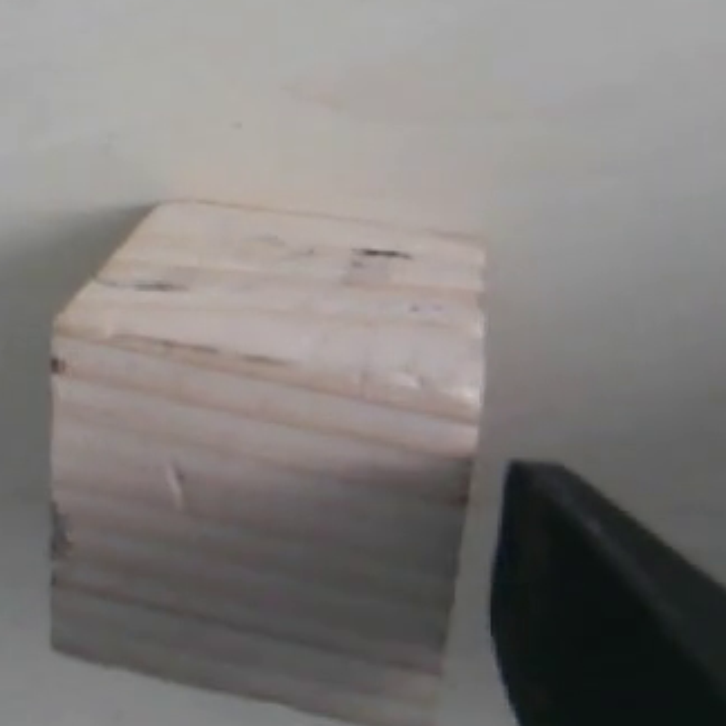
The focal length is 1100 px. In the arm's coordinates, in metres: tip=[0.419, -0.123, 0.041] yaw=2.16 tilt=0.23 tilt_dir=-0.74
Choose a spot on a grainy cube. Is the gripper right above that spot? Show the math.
Grainy cube: at (263, 467)
Where the gripper would land: (240, 471)
Offset right in the picture ~ 0.003 m
Offset up in the picture ~ 0.001 m
Picture right, in the arm's axes = (cos(yaw), sin(yaw)) = (cos(2.16), sin(2.16)) = (-0.556, 0.831)
Picture up, in the arm's axes = (-sin(yaw), cos(yaw)) = (-0.831, -0.556)
Move = offset right * picture right + offset up * picture up = 0.003 * (-0.556, 0.831) + 0.001 * (-0.831, -0.556) = (-0.002, 0.002) m
New position = tip + move = (0.419, -0.123) + (-0.002, 0.002) = (0.417, -0.121) m
Distance to move = sqrt((-0.002)**2 + 0.002**2) = 0.003 m
Lined up (within 0.02 m)? 0.003 < 0.02, so yes
